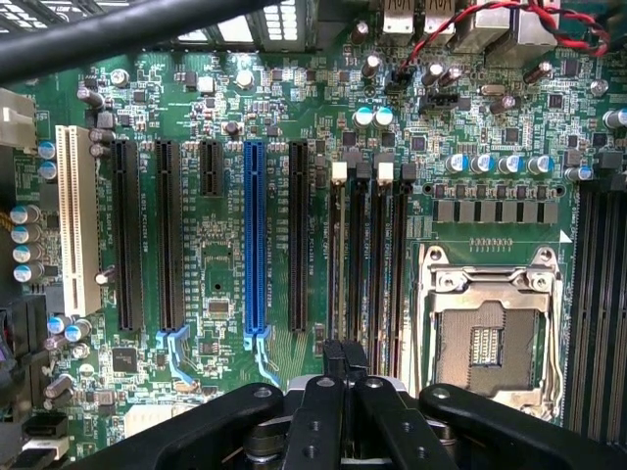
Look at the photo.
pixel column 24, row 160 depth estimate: 181 millimeters
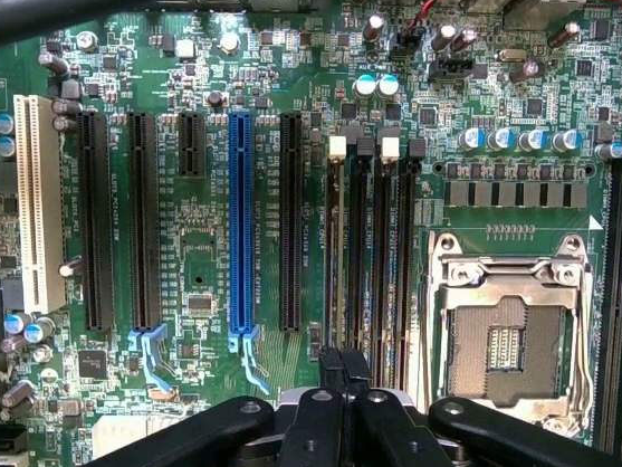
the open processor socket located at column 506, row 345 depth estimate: 195 millimeters
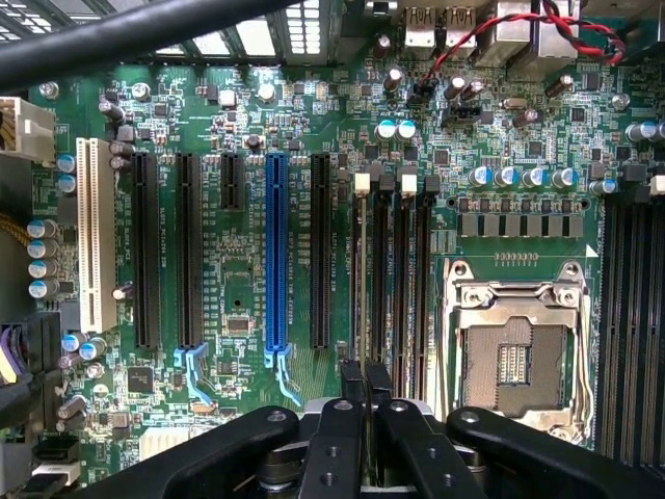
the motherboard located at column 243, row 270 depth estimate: 196 millimeters
